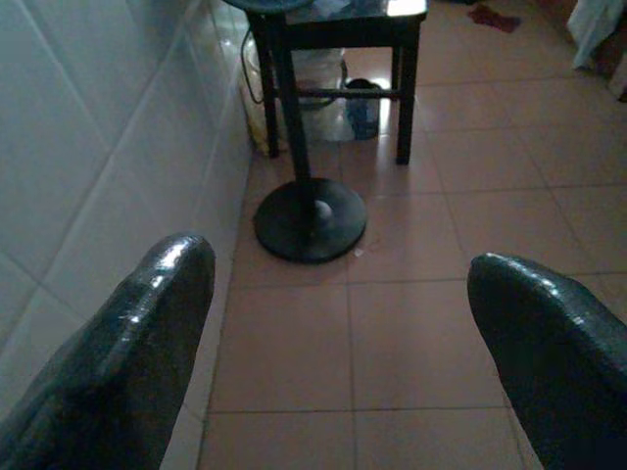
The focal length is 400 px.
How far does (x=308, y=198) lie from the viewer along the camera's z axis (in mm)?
979

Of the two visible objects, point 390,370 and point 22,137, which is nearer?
point 22,137

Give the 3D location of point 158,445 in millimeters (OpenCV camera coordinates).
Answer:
(-29, 38, 72)

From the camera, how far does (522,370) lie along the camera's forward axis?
0.264 ft

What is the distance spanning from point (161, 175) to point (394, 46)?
2.045 feet

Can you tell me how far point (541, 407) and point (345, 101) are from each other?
44.95 inches

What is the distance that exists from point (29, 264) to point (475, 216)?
93.1 cm

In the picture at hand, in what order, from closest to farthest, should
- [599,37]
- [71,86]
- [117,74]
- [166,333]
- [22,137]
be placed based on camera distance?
[166,333] → [22,137] → [71,86] → [117,74] → [599,37]

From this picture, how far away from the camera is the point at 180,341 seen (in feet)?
0.259

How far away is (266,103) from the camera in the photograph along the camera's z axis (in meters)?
1.056

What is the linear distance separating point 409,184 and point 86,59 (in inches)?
32.91

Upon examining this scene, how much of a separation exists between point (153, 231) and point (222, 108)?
0.466 m

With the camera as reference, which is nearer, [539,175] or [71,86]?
[71,86]

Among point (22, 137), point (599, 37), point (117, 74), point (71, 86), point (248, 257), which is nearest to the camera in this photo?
point (22, 137)

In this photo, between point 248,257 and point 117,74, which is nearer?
point 117,74

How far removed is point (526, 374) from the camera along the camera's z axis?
0.259 ft

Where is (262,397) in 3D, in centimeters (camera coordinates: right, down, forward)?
(-11.0, 32.4, 78.8)

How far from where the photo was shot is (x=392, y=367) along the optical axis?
80.7cm

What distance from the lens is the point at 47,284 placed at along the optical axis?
1.204ft

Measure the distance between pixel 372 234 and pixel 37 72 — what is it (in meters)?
0.760

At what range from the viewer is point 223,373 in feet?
2.682

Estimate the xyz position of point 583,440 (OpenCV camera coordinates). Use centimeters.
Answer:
(4.3, 3.3, 6.4)

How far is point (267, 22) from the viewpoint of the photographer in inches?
26.16
